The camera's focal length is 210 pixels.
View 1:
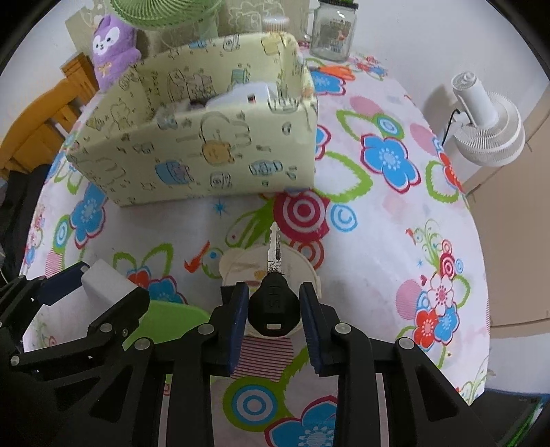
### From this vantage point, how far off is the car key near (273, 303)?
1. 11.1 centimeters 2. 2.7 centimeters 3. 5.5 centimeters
1

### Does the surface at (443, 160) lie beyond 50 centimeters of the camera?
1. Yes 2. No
2

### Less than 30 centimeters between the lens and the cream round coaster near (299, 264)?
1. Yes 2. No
1

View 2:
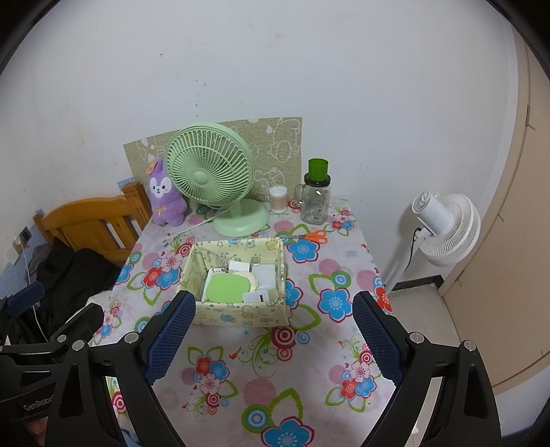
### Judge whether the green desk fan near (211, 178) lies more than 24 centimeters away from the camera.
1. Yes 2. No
1

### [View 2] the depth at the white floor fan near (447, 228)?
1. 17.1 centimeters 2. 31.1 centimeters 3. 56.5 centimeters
3

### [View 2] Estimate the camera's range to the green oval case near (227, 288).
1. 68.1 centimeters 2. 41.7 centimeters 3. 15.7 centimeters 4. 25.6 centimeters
2

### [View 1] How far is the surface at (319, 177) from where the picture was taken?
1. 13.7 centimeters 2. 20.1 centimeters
2

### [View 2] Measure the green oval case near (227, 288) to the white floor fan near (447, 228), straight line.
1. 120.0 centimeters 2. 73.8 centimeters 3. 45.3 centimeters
2

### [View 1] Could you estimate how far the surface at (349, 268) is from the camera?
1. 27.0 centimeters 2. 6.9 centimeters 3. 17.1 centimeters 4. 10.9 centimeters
3

